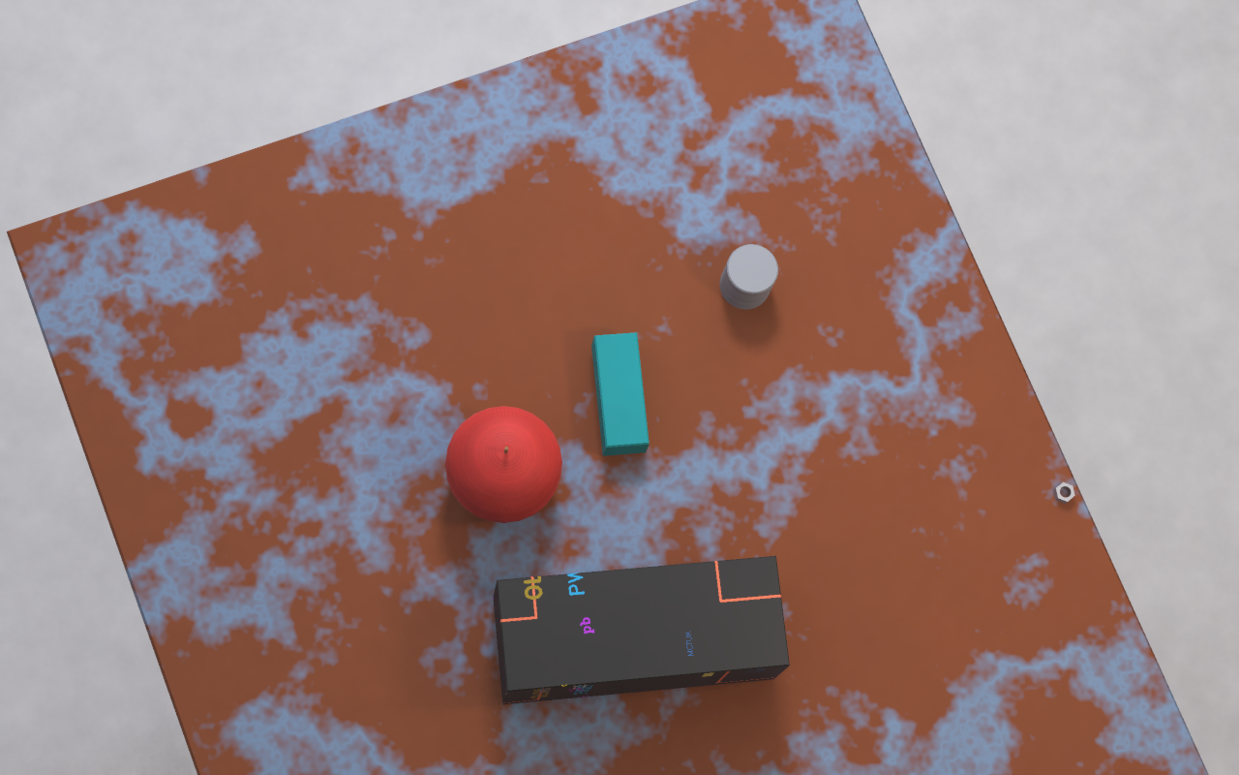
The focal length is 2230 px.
the nut near (1069, 490) depth from viewpoint = 163cm.
camera-to-block near (619, 394) distance = 159cm.
viewer distance to the cylinder near (748, 276) = 161cm.
the box near (640, 630) distance from viewpoint = 150cm.
the spot at pixel (530, 14) z distance from camera = 247cm.
depth at the spot at pixel (573, 641) = 150cm.
the spot at pixel (414, 254) z distance from camera = 163cm.
